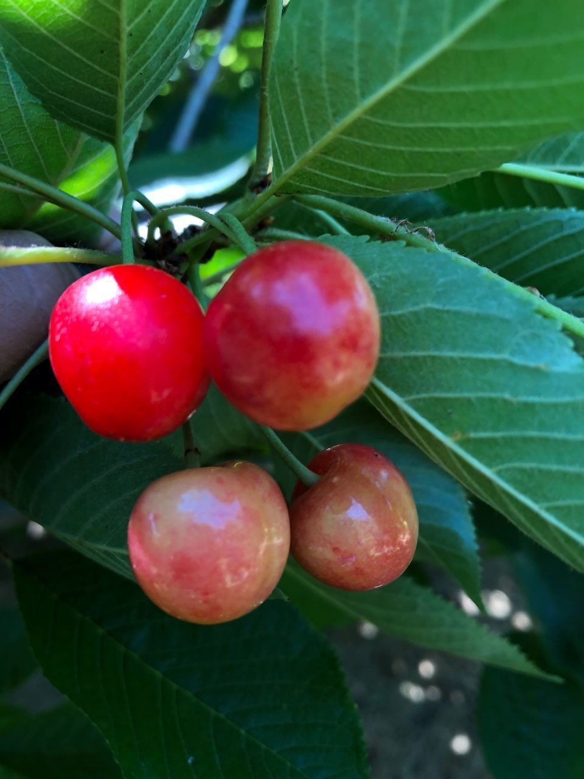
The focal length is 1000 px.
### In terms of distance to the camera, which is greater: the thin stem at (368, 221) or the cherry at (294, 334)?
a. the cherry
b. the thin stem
b.

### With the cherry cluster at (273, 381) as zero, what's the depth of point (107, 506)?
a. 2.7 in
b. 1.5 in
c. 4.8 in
b.

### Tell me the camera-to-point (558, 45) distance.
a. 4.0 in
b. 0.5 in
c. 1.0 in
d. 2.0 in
a.

